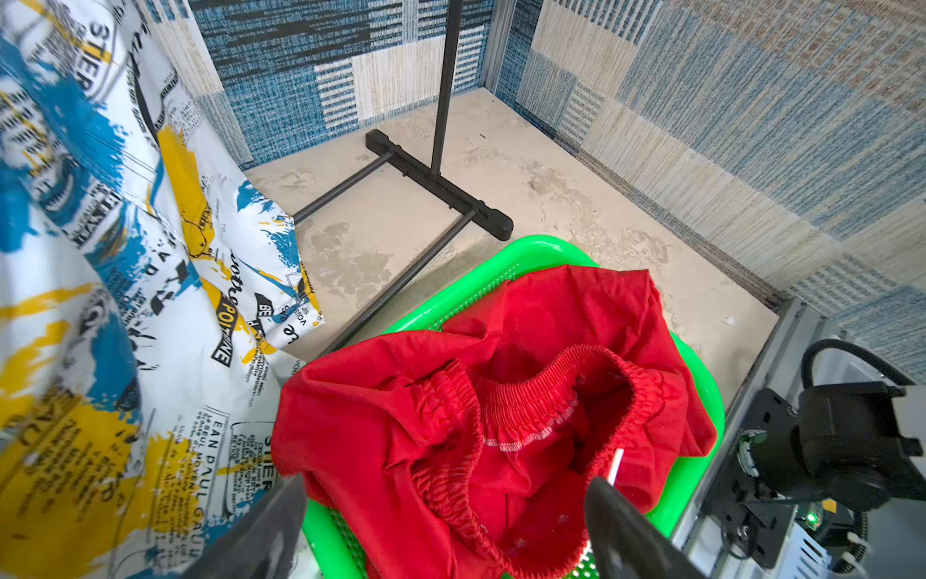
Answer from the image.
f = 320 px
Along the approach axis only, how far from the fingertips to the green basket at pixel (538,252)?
0.331 metres
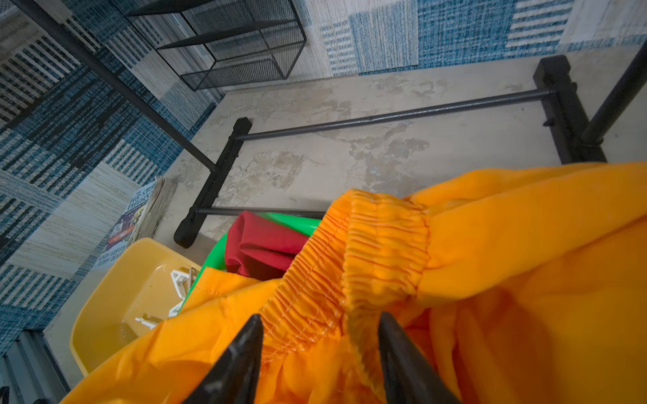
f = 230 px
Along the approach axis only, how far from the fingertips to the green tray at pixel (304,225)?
0.139 metres
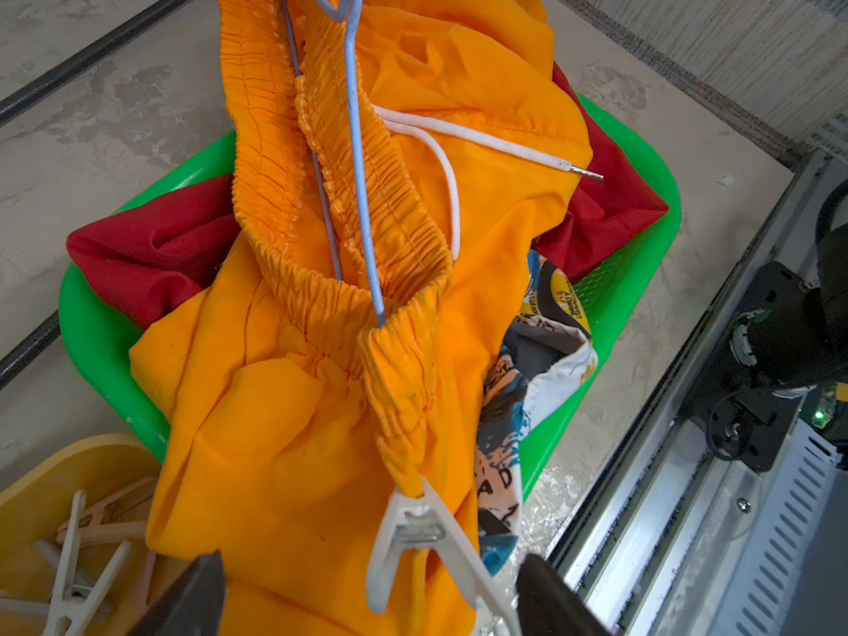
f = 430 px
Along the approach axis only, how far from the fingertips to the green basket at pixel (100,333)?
0.123 metres
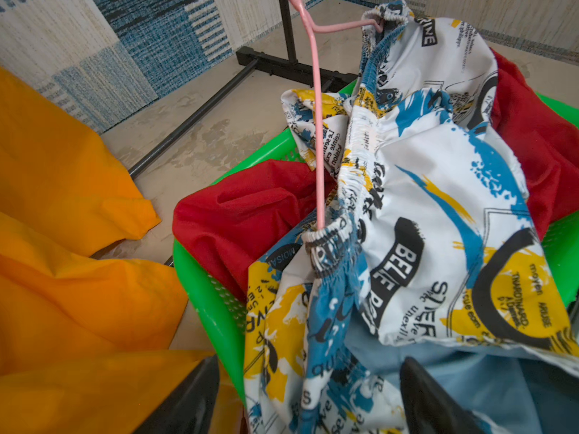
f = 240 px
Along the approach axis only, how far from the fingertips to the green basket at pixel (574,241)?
0.082 metres
